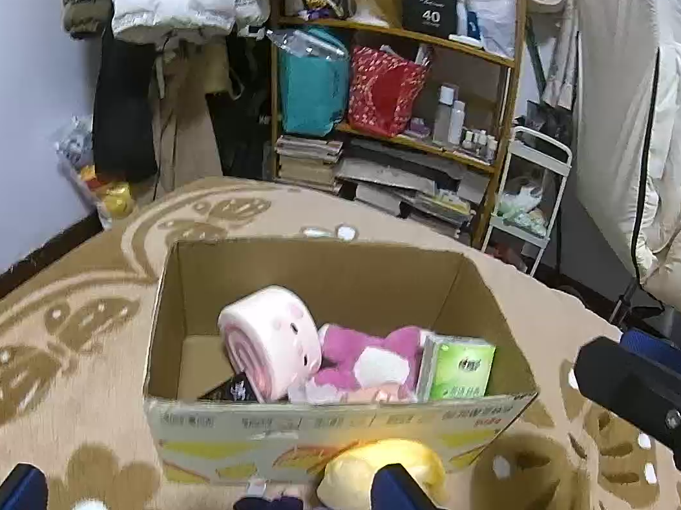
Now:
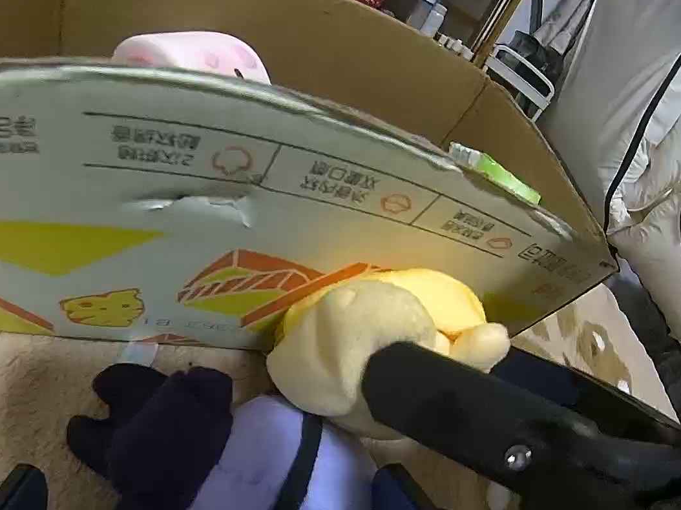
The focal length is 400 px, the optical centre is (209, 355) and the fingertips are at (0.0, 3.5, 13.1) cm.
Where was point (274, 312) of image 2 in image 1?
[321, 465]
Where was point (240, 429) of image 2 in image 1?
out of view
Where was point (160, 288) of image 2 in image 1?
[264, 462]
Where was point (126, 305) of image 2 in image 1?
[248, 469]
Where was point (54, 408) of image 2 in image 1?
out of view
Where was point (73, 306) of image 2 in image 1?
[221, 471]
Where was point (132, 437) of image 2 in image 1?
out of view
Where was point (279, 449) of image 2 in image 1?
out of view
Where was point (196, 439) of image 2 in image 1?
out of view
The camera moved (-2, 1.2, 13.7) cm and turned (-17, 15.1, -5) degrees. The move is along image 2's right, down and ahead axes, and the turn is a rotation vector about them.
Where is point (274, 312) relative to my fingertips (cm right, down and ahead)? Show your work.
In image 1: (321, 465)
Lens distortion: too large to triangulate
Estimated depth ≈ 12.9 cm
Right of the camera = (x - centre x) · depth / focal length = (274 - 209) · 12.9 / 400 = 2.1 cm
Down from the camera = (y - centre y) · depth / focal length = (312 - 355) · 12.9 / 400 = -1.4 cm
From the fingertips = (right, down, depth) - fingertips = (2.1, -1.4, 12.9) - (0.0, 3.5, 13.1) = (2.1, -4.9, -0.2) cm
Between the fingers? no
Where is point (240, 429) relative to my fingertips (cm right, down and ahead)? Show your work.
In image 1: out of view, so can't triangulate
Estimated depth ≈ 11.3 cm
Right of the camera = (x - centre x) · depth / focal length = (240 - 209) · 11.3 / 400 = 0.9 cm
Down from the camera = (y - centre y) · depth / focal length = (429 - 355) · 11.3 / 400 = 2.1 cm
From the fingertips = (right, down, depth) - fingertips = (0.9, 2.1, 11.3) - (0.0, 3.5, 13.1) = (0.9, -1.4, -1.8) cm
Between the fingers? maybe
